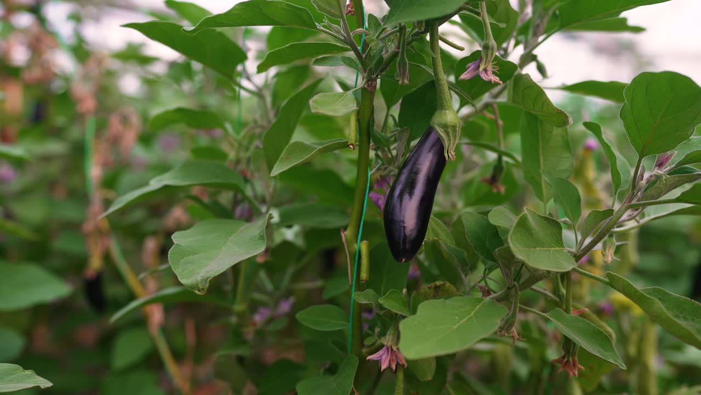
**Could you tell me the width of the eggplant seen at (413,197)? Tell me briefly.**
Somewhere near 47 mm.

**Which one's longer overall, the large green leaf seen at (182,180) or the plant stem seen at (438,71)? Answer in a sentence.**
The large green leaf is larger.

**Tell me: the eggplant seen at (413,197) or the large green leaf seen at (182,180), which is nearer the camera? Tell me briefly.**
The eggplant, by the look of it.

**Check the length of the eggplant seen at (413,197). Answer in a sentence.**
I'd guess 143 mm.

